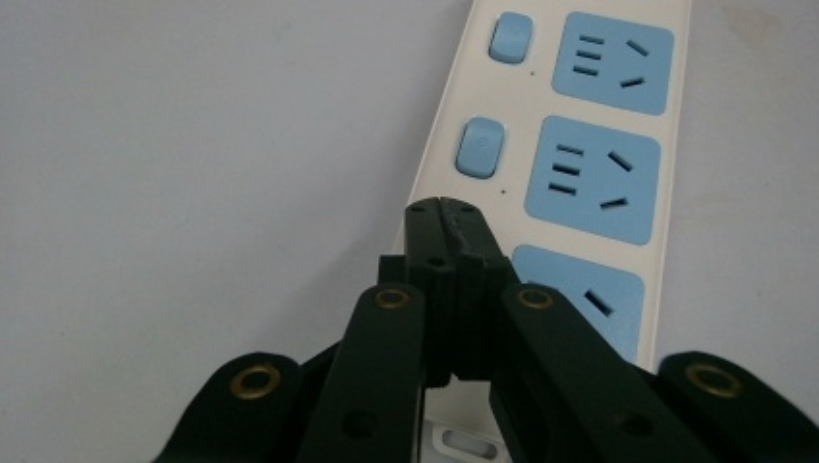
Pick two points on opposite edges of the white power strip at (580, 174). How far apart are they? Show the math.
Physical size ≈ 6.9 cm
Edges: (424, 157), (670, 184)
Size in the image = sqrt((670 - 424)^2 + (184 - 157)^2) = 247 px
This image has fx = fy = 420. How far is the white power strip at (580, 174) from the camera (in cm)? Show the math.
Depth = focal length * physical size / size in the image = 420 * 6.9 / 247 = 11.7 cm
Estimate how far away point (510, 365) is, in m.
0.07
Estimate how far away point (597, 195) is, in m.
0.12
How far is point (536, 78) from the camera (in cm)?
12.9
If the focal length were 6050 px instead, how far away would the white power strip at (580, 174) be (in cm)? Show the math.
Depth = focal length * physical size / size in the image = 6050 * 6.9 / 247 = 169.0 cm
